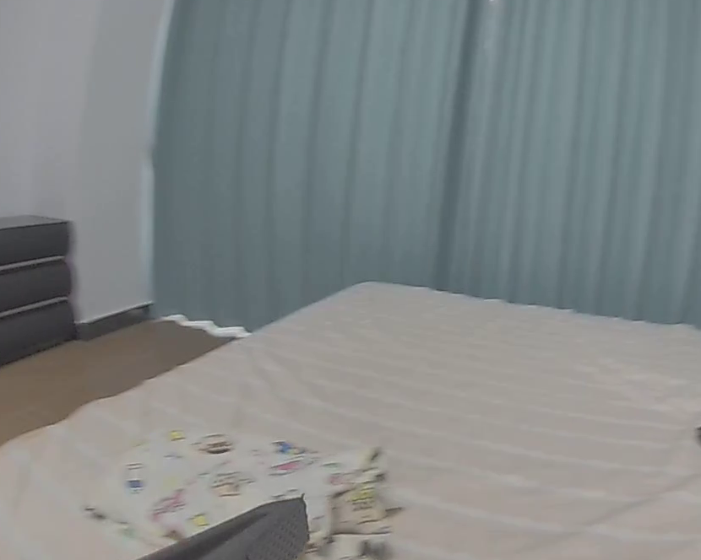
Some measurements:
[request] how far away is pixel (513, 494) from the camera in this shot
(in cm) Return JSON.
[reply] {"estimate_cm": 47.9}
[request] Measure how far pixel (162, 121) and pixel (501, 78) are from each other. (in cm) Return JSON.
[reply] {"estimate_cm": 170.8}
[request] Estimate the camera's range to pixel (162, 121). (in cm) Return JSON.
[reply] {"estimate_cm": 225.3}
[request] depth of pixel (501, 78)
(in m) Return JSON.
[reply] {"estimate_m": 1.614}
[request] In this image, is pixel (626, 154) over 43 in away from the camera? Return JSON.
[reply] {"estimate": true}
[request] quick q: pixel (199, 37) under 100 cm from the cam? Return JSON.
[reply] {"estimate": false}
